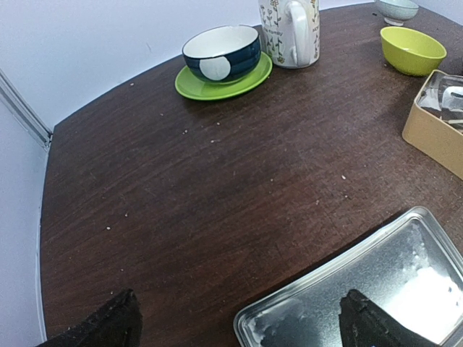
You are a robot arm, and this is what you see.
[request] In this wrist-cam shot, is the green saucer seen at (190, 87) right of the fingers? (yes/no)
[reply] no
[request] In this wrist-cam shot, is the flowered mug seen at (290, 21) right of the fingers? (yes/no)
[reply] yes
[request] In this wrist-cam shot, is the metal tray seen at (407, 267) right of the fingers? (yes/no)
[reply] yes
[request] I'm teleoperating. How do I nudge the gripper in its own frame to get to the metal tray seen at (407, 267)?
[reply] 13.9 cm right, then 4.5 cm down, then 5.4 cm forward
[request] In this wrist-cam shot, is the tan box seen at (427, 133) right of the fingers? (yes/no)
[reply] yes
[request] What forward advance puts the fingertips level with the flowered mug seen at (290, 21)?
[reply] 26.7 cm
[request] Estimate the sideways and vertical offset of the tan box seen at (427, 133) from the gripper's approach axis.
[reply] 19.4 cm right, then 5.0 cm up
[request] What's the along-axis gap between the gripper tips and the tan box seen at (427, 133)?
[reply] 13.9 cm
